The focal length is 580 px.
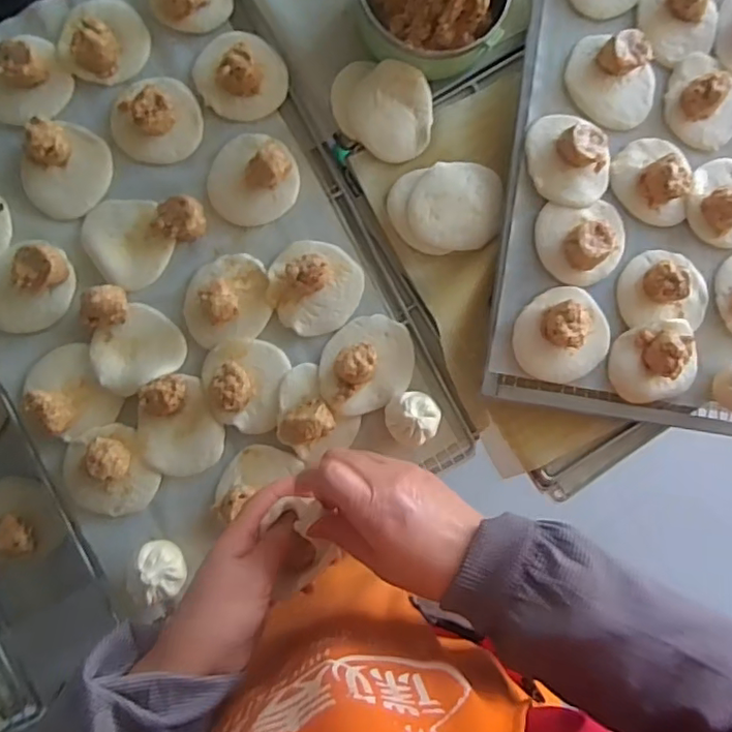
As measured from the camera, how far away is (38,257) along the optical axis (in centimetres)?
54.3

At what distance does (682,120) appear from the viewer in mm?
606

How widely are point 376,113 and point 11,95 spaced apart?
1.189ft

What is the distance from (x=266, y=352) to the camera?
58.7cm

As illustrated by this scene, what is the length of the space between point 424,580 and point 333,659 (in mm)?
70

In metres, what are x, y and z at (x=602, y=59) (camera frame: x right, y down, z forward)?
(0.236, -0.306, 0.584)

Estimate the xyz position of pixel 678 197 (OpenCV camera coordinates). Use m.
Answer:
(0.315, -0.169, 0.588)

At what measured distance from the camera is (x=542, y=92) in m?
0.587

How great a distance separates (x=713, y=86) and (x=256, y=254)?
1.595 ft

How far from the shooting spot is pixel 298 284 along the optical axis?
564 millimetres

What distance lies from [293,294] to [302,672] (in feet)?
1.156

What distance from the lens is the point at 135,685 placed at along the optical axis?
0.338m

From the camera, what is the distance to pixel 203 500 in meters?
0.580

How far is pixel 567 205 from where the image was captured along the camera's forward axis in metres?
0.577

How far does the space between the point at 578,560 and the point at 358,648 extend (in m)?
0.144

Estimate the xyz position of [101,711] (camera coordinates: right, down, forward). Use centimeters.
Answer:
(-14.5, 18.9, 32.0)

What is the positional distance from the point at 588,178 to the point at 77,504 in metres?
0.594

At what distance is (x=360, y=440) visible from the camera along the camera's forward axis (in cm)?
58.6
